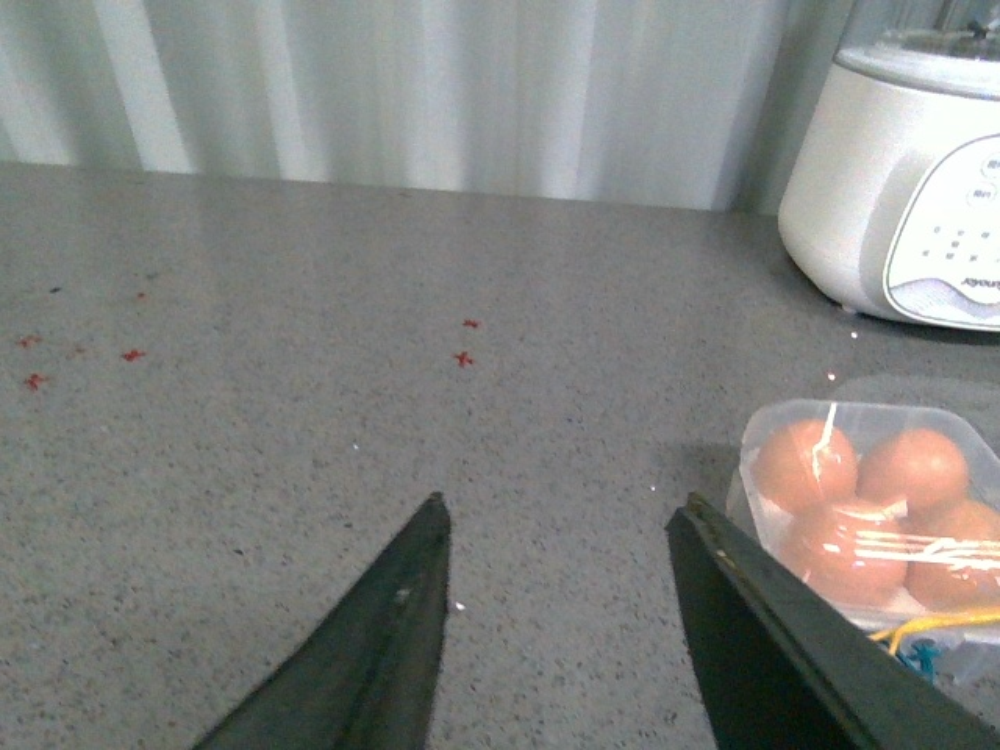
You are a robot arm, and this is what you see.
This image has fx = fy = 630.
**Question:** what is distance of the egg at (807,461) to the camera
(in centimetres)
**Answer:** 25.8 cm

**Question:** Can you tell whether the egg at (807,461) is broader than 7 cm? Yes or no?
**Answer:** no

